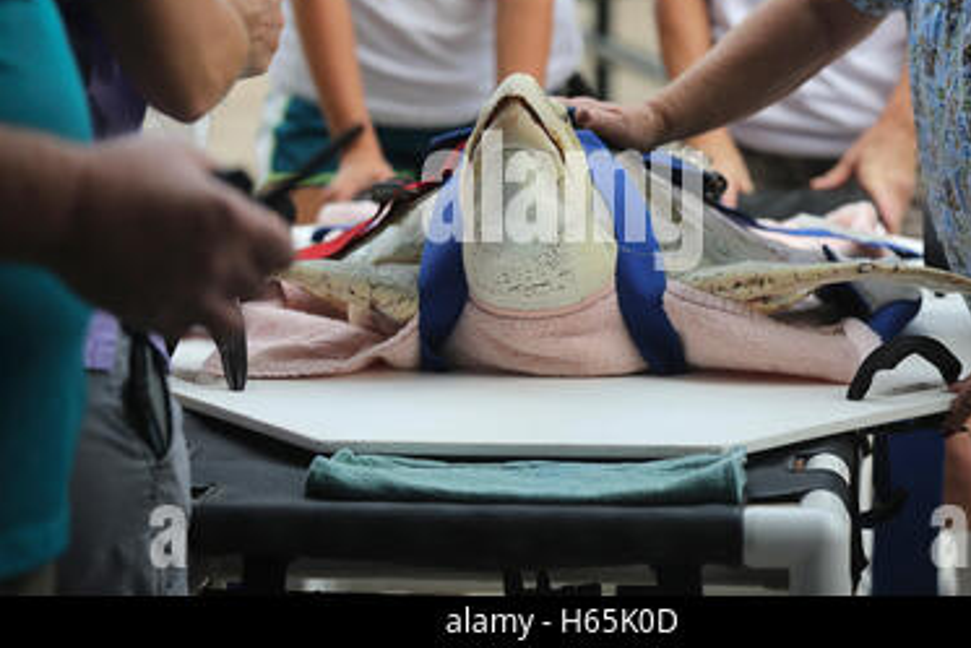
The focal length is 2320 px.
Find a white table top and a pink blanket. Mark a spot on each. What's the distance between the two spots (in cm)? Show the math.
White table top: at (571, 404), depth ≈ 213.3 cm
Pink blanket: at (550, 342), depth ≈ 221.6 cm
Offset in the image plane ≈ 5.7 cm
Depth offset = 221.6 − 213.3 = 8.3 cm
Total distance = √(offset in the image plane² + depth offset²) = √(5.7² + 8.3²) = 10.1 cm
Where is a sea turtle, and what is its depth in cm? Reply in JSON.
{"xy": [579, 232], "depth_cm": 219.4}
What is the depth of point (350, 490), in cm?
187.8
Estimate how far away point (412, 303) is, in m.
2.268
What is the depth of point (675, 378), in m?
2.247
